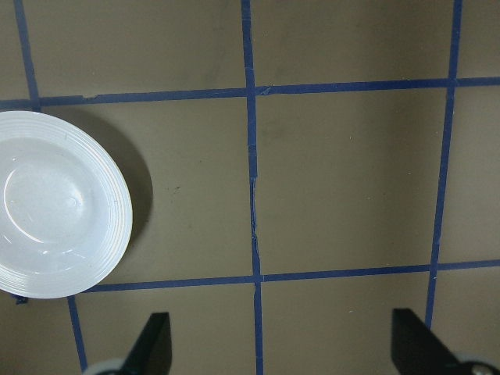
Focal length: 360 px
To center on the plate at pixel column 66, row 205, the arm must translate left.
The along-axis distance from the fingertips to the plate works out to 10.9 inches.
